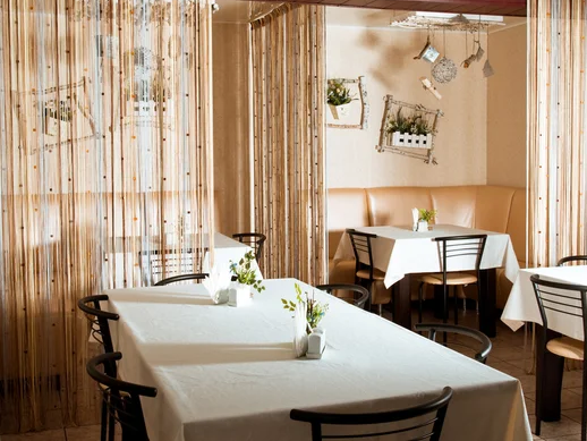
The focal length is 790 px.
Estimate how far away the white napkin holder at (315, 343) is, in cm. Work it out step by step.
Edges: (317, 327), (314, 359)
Real size ≈ 11.7 cm
Apparent size = sqrt((317 - 314)^2 + (359 - 327)^2) = 32 px
Distance = focal length * real size / apparent size = 790 * 11.7 / 32 = 288.8 cm
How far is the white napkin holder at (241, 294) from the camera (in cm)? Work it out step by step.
Edges: (237, 282), (237, 307)
Real size ≈ 12.1 cm
Apparent size = 307 - 282 = 25 px
Distance = focal length * real size / apparent size = 790 * 12.1 / 25 = 382.4 cm
